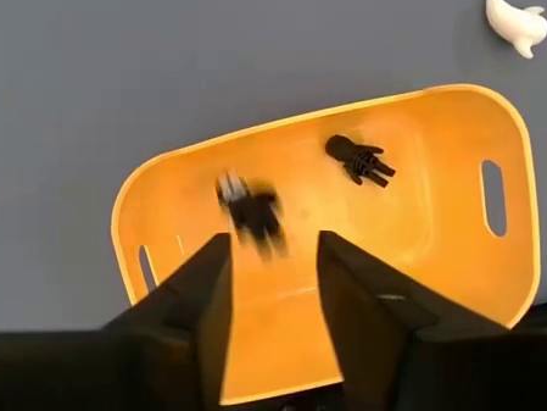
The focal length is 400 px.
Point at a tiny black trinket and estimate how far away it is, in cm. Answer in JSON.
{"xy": [252, 211], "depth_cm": 19.3}
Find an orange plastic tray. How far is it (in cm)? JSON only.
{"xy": [433, 235], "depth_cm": 19.8}
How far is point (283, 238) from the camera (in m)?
0.204
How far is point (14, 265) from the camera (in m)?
0.204
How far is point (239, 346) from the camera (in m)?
0.185
